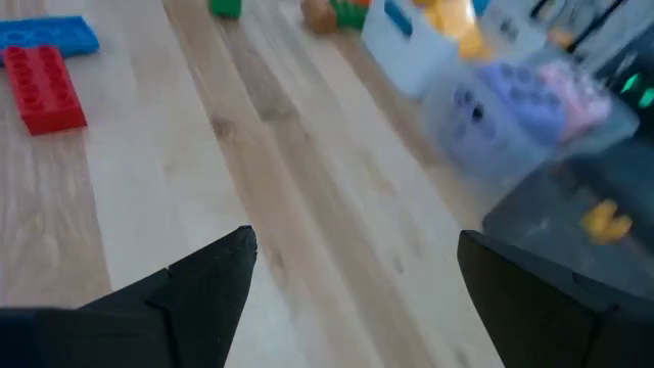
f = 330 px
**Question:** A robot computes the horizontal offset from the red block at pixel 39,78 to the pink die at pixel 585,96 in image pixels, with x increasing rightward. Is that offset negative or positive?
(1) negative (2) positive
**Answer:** (2)

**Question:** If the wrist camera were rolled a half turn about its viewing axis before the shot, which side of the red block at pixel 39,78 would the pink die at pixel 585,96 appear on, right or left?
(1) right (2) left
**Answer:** (2)

